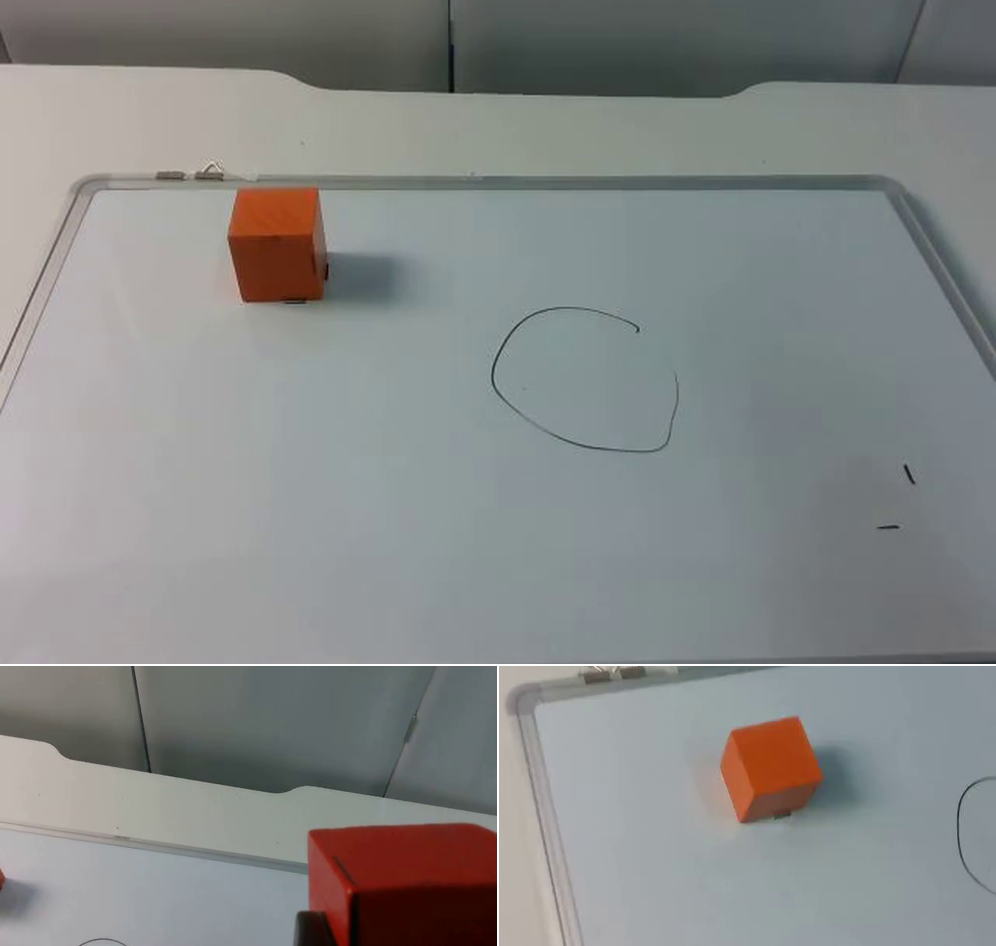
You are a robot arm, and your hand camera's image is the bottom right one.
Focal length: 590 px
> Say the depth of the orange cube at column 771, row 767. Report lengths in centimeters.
38.8 centimeters.
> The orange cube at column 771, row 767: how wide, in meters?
0.070 meters.
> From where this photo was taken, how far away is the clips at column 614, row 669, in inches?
18.3 inches.
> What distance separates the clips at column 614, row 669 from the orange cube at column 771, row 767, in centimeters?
16.4 centimeters.
